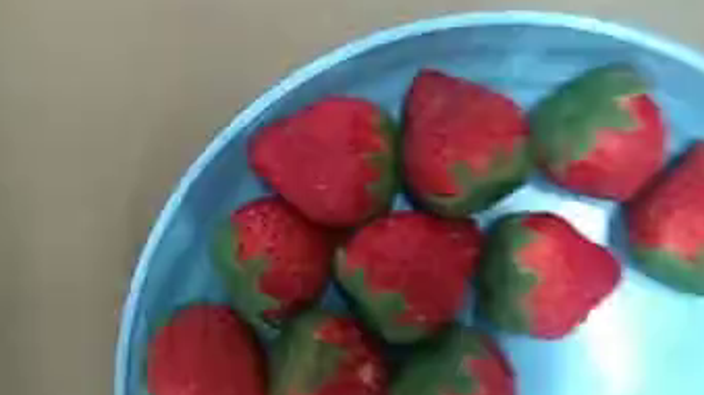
> What would you say the width of the dark red strawberry at (327, 159) is?
1.4 inches
> Please report the distance between the lens and the dark red strawberry at (327, 159).
7.5 inches
